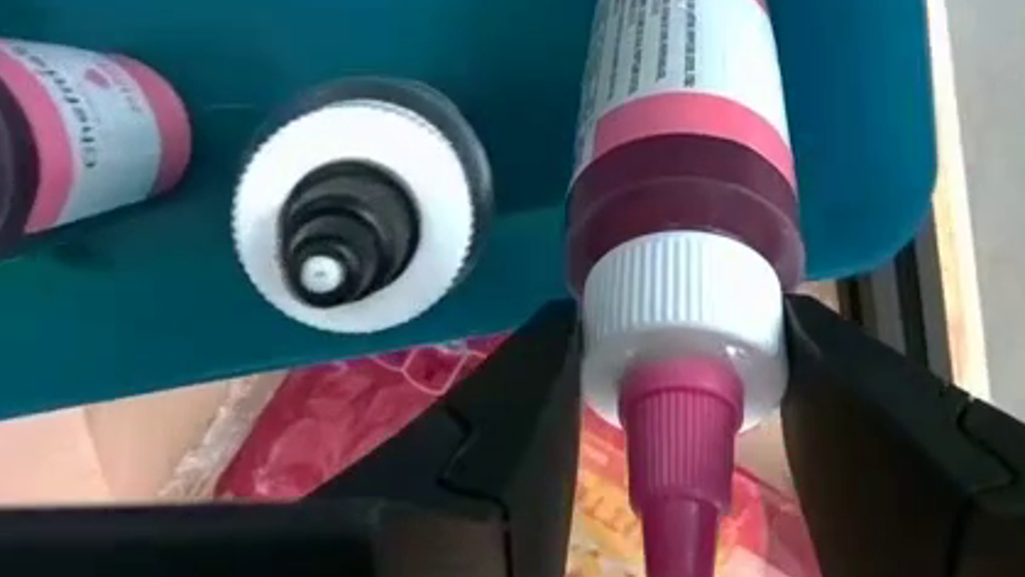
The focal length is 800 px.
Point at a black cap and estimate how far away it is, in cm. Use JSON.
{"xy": [348, 213], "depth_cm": 9.7}
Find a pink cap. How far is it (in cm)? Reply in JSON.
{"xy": [681, 394], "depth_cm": 9.0}
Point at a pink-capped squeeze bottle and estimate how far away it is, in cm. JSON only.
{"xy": [686, 240], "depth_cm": 10.0}
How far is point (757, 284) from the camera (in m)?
0.10
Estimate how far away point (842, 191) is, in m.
0.15
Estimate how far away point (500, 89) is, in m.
0.19
